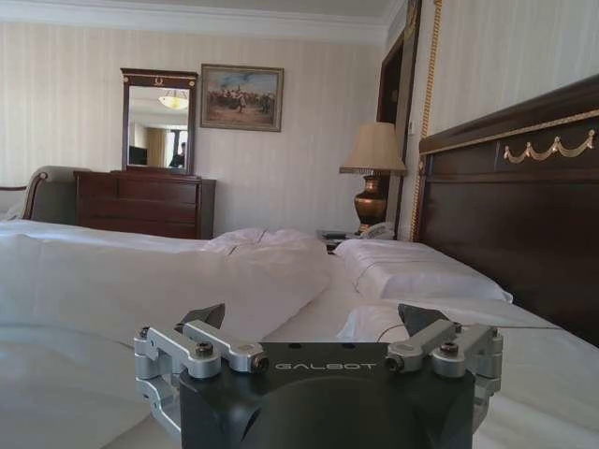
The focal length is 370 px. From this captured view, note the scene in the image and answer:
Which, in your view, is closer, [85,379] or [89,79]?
[85,379]

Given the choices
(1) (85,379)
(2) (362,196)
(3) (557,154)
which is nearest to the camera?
(1) (85,379)

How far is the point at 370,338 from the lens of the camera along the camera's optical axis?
0.703 m

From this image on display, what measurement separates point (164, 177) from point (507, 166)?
109.49 inches

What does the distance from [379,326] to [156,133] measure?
347.0 cm

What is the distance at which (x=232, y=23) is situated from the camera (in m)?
3.497

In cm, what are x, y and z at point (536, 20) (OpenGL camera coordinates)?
(72.1, 61.8, -108.3)

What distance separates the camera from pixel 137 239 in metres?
1.590

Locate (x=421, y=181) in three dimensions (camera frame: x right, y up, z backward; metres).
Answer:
(0.635, 0.227, -1.836)

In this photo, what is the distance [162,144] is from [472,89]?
2962 millimetres

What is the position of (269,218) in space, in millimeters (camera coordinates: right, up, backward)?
(-261, 88, -3723)

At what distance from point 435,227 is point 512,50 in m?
0.756

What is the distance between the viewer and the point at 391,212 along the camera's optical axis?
8.557 feet

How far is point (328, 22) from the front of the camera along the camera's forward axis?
346.9 cm

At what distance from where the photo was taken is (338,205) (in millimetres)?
3683

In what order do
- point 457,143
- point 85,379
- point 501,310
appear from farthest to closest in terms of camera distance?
point 457,143, point 501,310, point 85,379

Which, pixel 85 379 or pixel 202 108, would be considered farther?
pixel 202 108

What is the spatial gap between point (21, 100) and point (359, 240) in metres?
3.865

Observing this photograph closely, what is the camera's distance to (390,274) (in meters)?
1.076

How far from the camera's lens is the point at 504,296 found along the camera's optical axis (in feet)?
3.359

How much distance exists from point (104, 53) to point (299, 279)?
12.259ft

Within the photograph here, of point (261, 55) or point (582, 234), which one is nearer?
point (582, 234)

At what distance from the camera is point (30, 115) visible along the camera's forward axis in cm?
366.0
